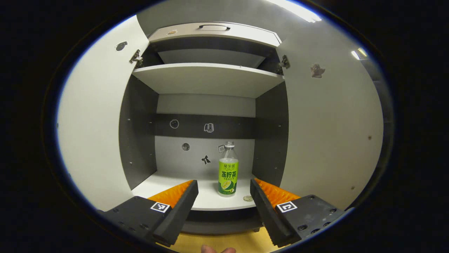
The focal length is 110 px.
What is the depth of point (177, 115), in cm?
49.6
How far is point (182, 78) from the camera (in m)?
0.339
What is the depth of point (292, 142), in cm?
26.1
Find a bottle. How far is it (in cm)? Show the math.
Location: (228, 172)
Edges: (218, 168), (238, 168)
Size in the image = 238 - 218 = 20 px
Actual size ~ 6.0 cm
Distance = focal length * actual size / size in the image = 110 * 6.0 / 20 = 33.0 cm
